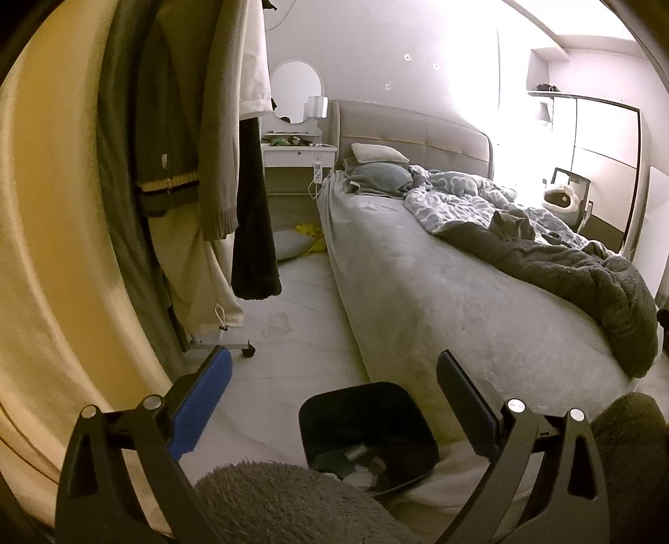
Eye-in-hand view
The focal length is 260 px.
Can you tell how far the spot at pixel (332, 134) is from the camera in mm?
Approx. 1662 mm
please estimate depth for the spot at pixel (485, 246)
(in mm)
Approx. 631 mm
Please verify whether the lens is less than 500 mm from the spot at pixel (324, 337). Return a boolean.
False
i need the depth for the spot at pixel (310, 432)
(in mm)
Approx. 428 mm
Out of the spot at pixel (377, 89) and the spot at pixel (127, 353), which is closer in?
The spot at pixel (127, 353)
